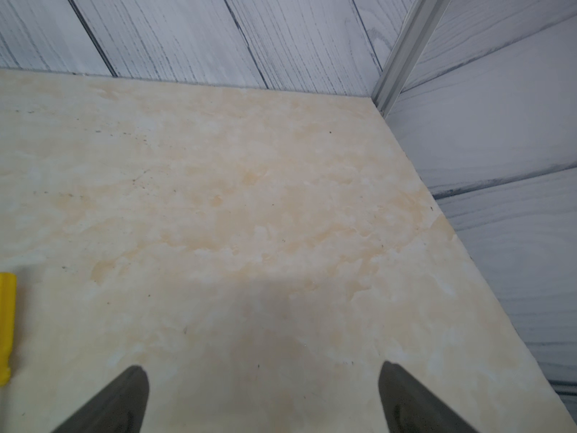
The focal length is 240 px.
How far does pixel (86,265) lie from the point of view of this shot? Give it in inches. 6.8
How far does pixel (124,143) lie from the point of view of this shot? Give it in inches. 10.0
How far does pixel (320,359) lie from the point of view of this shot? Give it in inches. 7.1
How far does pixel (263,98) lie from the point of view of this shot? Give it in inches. 14.4
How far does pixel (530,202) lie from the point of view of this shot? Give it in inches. 10.9
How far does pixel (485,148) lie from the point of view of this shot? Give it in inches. 12.5
